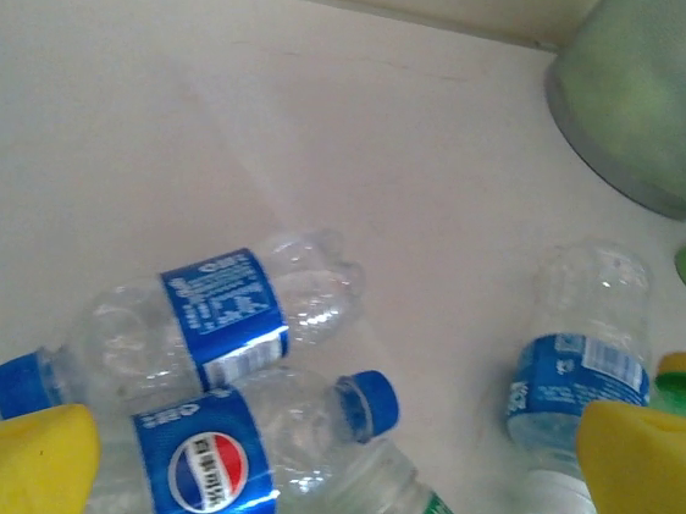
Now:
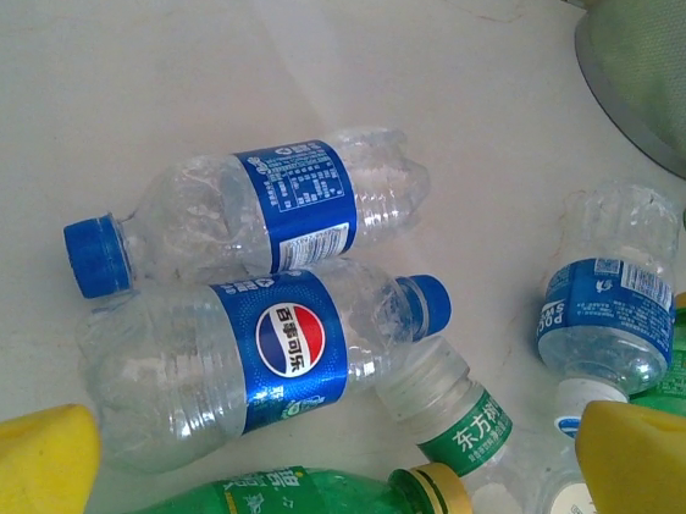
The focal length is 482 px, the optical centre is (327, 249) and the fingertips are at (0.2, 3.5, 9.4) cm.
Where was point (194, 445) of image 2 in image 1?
out of view
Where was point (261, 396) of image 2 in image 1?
out of view
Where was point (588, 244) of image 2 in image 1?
[554, 317]
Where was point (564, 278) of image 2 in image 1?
[529, 357]
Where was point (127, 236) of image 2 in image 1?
[56, 370]
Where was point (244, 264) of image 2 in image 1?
[171, 388]
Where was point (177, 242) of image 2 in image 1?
[101, 374]
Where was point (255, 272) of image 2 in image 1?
[186, 394]
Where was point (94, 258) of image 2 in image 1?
[18, 400]
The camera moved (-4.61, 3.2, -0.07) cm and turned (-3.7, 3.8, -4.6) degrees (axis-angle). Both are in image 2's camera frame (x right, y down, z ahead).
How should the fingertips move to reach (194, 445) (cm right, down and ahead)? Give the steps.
Same point in image 1: out of view, so can't triangulate
Estimated depth ≈ 15.3 cm
Right of the camera = (x − centre x) × depth / focal length = (194 − 327) × 15.3 / 482 = -4.2 cm
Down from the camera = (y − centre y) × depth / focal length = (445 − 249) × 15.3 / 482 = 6.2 cm
Offset = (right, down, depth) − fingertips = (-4.2, 6.2, 15.3) − (0.2, 3.5, 9.4) = (-4.4, 2.7, 5.9) cm
Between the fingers? no
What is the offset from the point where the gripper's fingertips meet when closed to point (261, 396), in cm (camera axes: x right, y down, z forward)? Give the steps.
Same point in image 1: out of view, so can't triangulate
Estimated depth ≈ 16.3 cm
Right of the camera = (x − centre x) × depth / focal length = (261 − 327) × 16.3 / 482 = -2.2 cm
Down from the camera = (y − centre y) × depth / focal length = (396 − 249) × 16.3 / 482 = 5.0 cm
Offset = (right, down, depth) − fingertips = (-2.2, 5.0, 16.3) − (0.2, 3.5, 9.4) = (-2.4, 1.5, 6.9) cm
Between the fingers? no
